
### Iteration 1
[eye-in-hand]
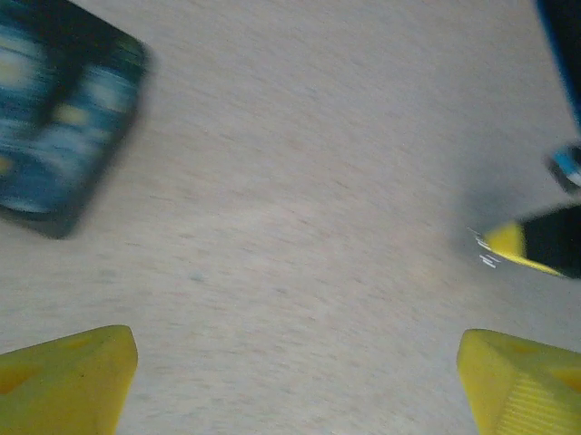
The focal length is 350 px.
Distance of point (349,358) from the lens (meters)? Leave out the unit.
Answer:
0.315
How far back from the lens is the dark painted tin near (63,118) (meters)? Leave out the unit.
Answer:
0.194
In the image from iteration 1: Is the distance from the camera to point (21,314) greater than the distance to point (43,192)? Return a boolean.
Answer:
True

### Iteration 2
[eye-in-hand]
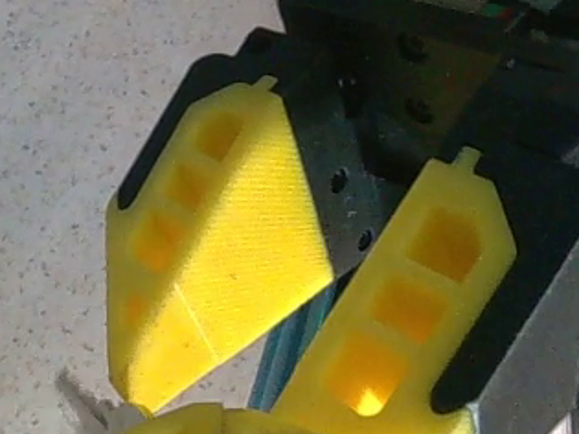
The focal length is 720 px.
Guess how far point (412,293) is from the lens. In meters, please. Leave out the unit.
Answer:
0.111
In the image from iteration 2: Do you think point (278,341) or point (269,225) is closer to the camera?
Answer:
point (269,225)
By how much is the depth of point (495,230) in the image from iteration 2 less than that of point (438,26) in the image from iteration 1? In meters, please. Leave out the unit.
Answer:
0.372
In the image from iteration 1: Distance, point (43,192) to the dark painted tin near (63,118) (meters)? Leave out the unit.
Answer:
0.044
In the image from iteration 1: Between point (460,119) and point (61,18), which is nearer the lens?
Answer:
point (61,18)
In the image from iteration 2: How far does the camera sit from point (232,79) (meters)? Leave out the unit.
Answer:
0.142
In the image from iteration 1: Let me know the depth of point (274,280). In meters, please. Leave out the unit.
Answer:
0.302
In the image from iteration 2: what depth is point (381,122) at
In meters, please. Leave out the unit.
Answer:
0.154
